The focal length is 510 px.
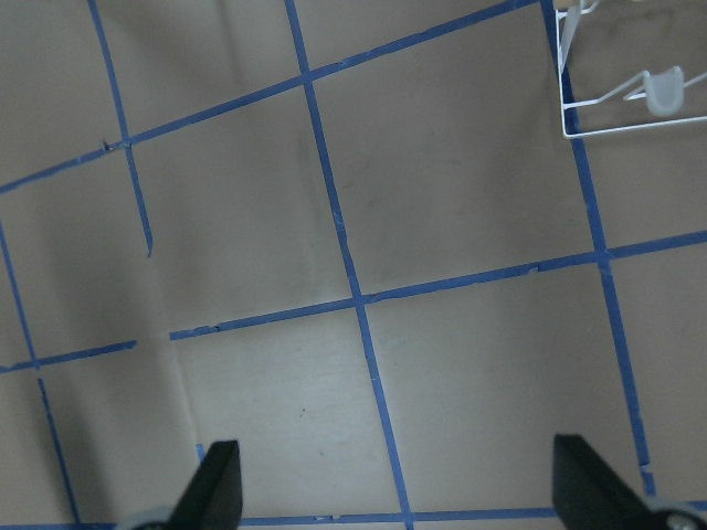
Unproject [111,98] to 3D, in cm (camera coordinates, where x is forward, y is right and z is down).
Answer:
(62.0, -29.6, -20.1)

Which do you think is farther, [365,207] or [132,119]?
[132,119]

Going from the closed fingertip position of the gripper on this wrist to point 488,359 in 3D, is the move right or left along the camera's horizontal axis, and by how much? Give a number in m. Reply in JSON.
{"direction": "right", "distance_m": 0.118}

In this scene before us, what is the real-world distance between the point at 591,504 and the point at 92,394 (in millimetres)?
700

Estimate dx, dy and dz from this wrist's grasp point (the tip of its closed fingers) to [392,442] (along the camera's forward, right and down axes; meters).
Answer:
(0.386, 0.027, 0.131)

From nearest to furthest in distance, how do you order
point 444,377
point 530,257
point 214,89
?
point 530,257, point 444,377, point 214,89

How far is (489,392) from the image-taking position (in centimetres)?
50.6

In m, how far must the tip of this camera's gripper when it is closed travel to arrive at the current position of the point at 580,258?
0.368

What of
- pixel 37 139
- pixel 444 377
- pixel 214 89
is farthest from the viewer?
pixel 37 139

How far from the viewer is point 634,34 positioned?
435mm

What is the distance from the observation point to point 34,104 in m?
0.660

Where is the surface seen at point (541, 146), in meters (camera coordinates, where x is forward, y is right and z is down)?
(0.468, 0.169, -0.108)

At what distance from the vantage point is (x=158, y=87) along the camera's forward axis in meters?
0.596

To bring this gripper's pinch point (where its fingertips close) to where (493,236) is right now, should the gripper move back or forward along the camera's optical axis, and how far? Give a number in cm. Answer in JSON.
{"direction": "forward", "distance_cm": 33.0}

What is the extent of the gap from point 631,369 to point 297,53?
0.447 meters

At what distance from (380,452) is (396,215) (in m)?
0.253

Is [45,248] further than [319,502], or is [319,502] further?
[45,248]

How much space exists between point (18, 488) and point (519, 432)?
0.723 metres

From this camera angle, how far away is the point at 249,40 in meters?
0.552

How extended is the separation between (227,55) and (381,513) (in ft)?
1.735

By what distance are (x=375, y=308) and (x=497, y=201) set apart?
0.537ft

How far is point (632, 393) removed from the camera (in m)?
0.464

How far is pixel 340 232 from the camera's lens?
1.774 feet

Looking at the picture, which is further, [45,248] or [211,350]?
[45,248]

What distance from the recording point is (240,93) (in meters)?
0.562

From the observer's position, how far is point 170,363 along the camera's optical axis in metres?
0.632

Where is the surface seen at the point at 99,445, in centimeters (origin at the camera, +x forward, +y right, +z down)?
(68.6, -34.3, 24.2)
